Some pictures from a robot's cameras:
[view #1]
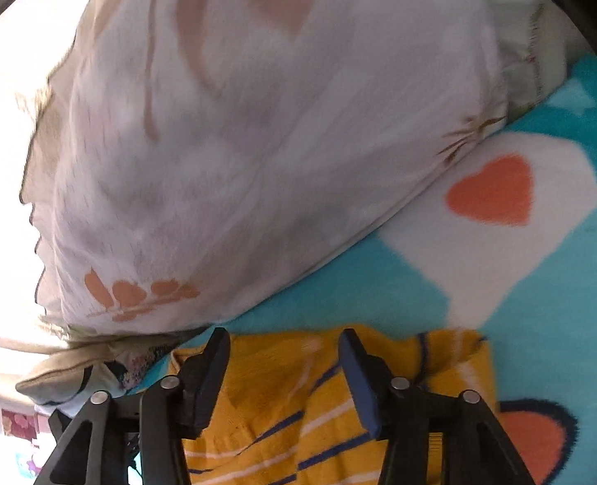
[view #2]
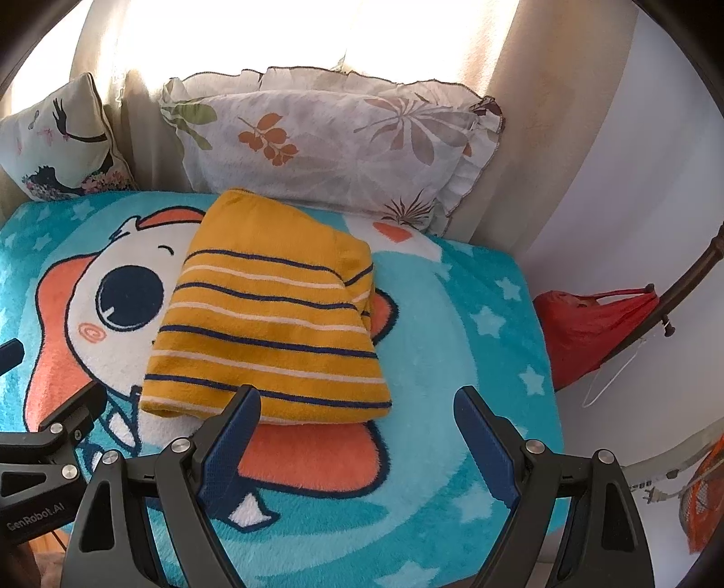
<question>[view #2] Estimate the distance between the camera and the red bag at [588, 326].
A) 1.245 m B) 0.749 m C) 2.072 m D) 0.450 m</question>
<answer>D</answer>
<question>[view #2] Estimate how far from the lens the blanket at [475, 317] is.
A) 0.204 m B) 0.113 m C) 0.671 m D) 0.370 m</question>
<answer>D</answer>
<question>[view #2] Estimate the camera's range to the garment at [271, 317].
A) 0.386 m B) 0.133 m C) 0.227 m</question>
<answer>C</answer>
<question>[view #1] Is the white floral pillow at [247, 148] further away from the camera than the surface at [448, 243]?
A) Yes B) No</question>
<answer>B</answer>
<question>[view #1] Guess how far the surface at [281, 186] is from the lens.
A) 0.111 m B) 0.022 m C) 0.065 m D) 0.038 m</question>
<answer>A</answer>
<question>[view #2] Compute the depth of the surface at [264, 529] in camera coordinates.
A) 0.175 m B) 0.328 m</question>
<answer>A</answer>
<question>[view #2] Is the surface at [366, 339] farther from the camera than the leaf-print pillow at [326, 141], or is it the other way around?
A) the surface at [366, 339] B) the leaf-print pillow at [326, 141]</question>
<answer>B</answer>
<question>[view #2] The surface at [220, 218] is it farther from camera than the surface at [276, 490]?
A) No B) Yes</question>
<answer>B</answer>
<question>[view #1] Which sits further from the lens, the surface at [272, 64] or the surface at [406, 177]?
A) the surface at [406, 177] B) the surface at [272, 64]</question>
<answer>A</answer>
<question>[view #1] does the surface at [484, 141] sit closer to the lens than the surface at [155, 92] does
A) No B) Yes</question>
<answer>A</answer>
